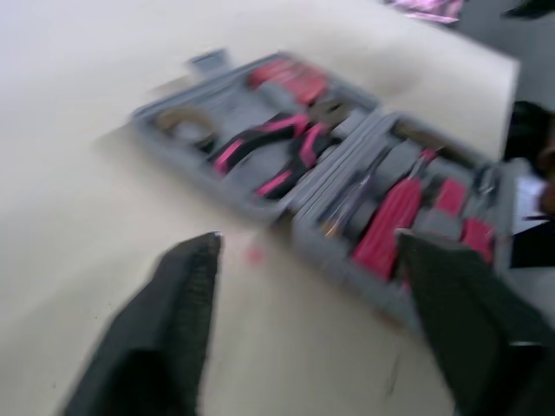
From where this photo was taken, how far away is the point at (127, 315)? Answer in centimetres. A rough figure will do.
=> The point at (127, 315) sits about 6cm away.
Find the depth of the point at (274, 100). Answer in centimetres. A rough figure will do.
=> 26cm, roughly.
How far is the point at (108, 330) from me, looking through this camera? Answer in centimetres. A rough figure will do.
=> Estimated at 6cm.
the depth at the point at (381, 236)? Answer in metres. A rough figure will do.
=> The point at (381, 236) sits about 0.20m away.
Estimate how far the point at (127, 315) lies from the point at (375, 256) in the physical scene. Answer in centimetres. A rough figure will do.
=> Straight line: 14cm.
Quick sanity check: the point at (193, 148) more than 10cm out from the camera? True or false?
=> true
